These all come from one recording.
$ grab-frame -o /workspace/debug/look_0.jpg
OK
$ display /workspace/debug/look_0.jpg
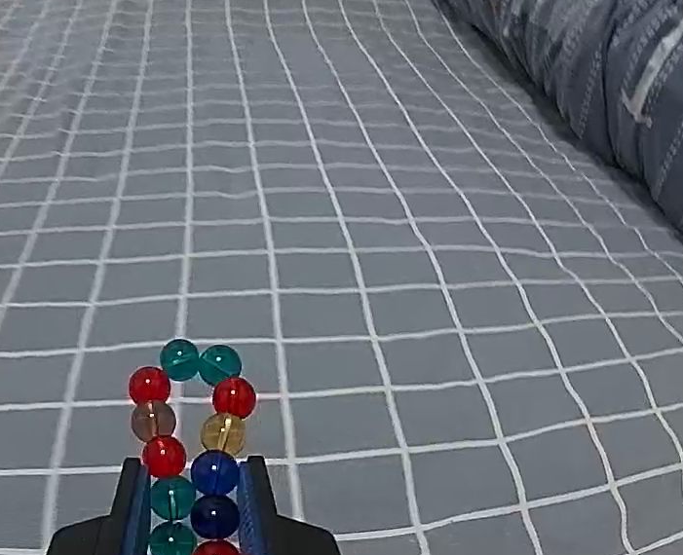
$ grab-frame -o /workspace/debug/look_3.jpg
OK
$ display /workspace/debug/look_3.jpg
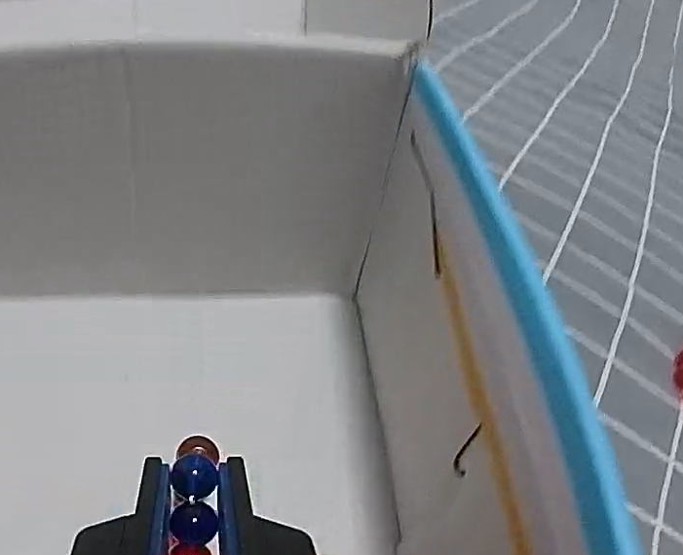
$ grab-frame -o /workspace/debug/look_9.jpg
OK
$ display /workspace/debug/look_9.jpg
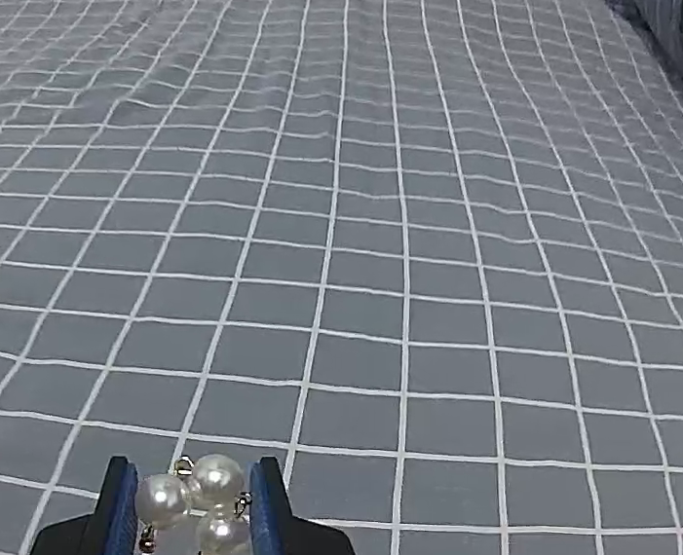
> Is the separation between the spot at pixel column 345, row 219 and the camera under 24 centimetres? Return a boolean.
false
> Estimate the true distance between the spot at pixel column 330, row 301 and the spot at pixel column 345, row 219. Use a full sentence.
The straight-line distance between the spot at pixel column 330, row 301 and the spot at pixel column 345, row 219 is 8.4 centimetres.
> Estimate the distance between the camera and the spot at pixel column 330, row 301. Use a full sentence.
The spot at pixel column 330, row 301 sits 33.9 centimetres from the camera.
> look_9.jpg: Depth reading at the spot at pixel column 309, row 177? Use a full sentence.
From where the picture was taken, the spot at pixel column 309, row 177 is about 44.3 centimetres away.
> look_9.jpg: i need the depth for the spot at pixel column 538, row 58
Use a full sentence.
The camera is separated from the spot at pixel column 538, row 58 by 67.8 centimetres.
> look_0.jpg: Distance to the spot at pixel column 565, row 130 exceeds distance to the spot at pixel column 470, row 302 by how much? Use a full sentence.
The spot at pixel column 565, row 130 sits deeper in the scene than the spot at pixel column 470, row 302, by 25.6 centimetres.
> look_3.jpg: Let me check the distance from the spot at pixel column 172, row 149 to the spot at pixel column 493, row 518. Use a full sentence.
Measured point to point, the spot at pixel column 172, row 149 and the spot at pixel column 493, row 518 are 15.1 centimetres apart.
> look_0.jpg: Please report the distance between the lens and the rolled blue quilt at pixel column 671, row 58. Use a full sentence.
Looking through the camera, the rolled blue quilt at pixel column 671, row 58 is about 40.2 centimetres away.
